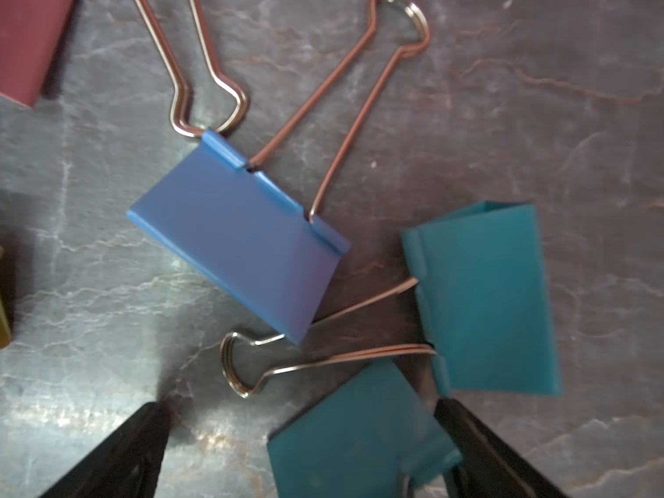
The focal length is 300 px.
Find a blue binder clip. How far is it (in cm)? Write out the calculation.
Location: (473, 253)
Edge pixels: (419, 226), (444, 394)
Size in pixels = √((444 - 419)² + (394 - 226)²) = 170 px
Physical size ≈ 5.0 cm
Depth = focal length × physical size / size in pixels = 300 × 5.0 / 170 = 8.8 cm
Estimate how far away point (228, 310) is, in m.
0.096
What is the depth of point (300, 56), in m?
0.089
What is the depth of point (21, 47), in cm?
7.4
